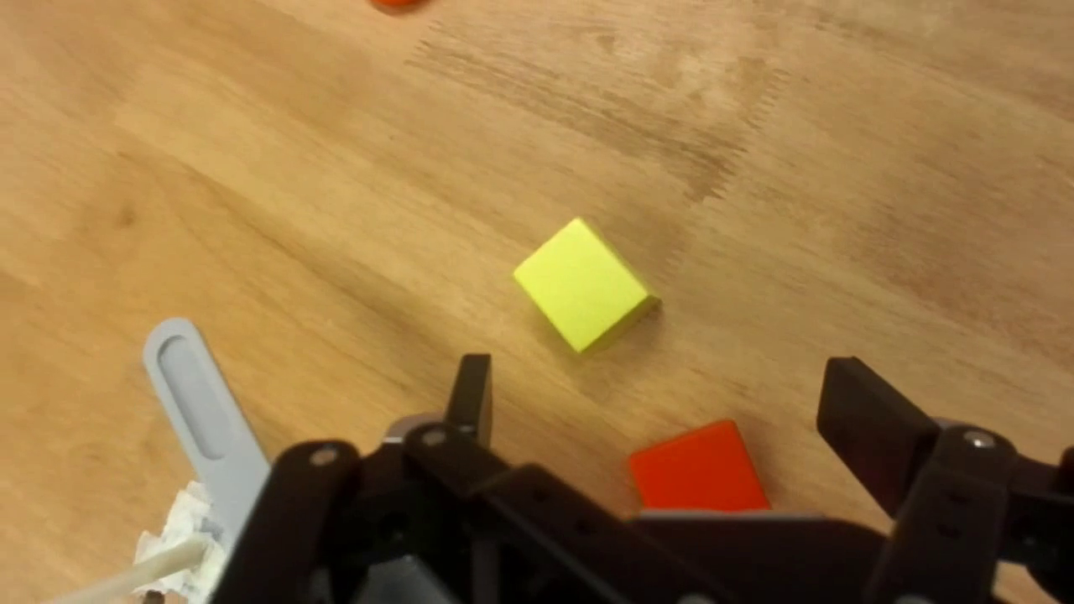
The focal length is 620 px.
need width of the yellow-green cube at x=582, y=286 Around 2.9 cm across.
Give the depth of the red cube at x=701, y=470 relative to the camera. Looks like 17.3 cm.
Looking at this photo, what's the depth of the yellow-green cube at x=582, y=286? Maybe 18.9 cm.
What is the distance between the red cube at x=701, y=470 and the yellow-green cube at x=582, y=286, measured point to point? Somewhere around 6.3 cm.
